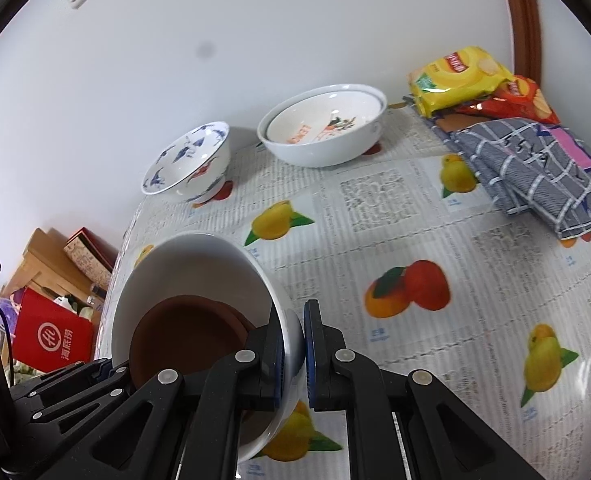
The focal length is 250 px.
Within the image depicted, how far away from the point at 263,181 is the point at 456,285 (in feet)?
0.976

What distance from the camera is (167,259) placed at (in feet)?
0.435

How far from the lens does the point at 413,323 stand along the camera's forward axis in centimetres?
19.1

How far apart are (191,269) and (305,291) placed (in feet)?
0.434

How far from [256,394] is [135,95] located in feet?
1.750

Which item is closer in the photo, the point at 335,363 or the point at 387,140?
the point at 335,363

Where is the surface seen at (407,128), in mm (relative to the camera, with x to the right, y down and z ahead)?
(179, -179, 345)

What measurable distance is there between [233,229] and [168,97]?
30.5 centimetres

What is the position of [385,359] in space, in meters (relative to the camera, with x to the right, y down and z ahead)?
(0.075, 0.099, 0.182)

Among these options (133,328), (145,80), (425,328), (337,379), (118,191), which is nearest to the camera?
(337,379)

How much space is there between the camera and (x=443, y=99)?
289 mm

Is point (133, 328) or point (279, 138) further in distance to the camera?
point (279, 138)

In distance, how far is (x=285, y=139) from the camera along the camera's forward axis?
381 millimetres

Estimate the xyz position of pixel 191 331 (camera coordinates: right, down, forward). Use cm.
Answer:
(-5.2, 4.6, 11.3)

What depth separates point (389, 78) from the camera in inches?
14.96

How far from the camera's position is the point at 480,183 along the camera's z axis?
24.5 centimetres

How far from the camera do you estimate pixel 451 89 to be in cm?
27.2

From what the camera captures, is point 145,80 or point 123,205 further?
point 123,205

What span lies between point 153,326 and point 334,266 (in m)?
0.182

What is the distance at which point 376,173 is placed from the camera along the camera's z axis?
0.977ft

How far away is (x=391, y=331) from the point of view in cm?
19.5

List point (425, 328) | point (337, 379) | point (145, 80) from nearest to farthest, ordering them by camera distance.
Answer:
point (337, 379) → point (425, 328) → point (145, 80)
